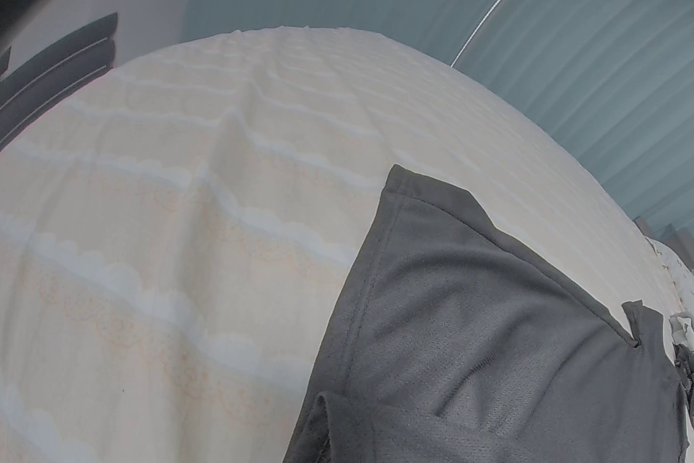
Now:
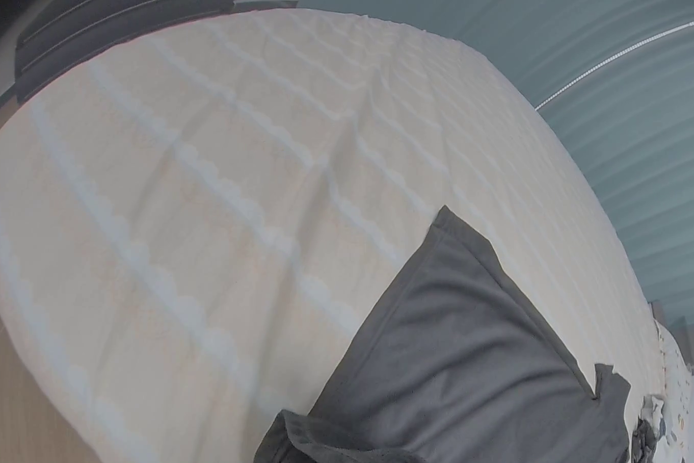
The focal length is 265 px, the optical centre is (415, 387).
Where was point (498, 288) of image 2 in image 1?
[496, 248]
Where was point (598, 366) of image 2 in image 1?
[627, 306]
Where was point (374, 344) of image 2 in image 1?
[354, 403]
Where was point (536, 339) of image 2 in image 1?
[560, 300]
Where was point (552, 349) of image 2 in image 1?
[581, 305]
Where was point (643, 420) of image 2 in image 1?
[679, 345]
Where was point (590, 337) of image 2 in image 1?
[606, 277]
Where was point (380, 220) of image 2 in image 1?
[307, 215]
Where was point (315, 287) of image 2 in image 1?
[233, 350]
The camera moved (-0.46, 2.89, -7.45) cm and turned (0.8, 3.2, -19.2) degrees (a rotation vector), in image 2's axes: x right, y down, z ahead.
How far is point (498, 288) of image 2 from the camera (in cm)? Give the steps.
Same point in image 1: (496, 248)
Lens distortion: too large to triangulate
Estimated depth ≈ 26.8 cm
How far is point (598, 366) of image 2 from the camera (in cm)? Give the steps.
Same point in image 1: (627, 306)
Lens distortion: too large to triangulate
Estimated depth ≈ 44.0 cm
